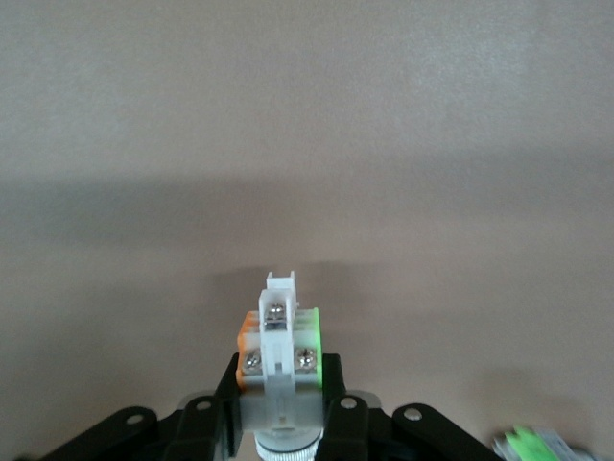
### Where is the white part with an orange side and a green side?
It is between the two black gripper fingers.

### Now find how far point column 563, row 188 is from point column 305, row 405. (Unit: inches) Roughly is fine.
about 6 inches

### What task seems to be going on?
The gripper seems to be picking up or moving a small part with screws on it.

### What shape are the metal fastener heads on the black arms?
Round

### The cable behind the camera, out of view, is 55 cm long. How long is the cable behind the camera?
55 cm

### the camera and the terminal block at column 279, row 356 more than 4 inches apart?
yes

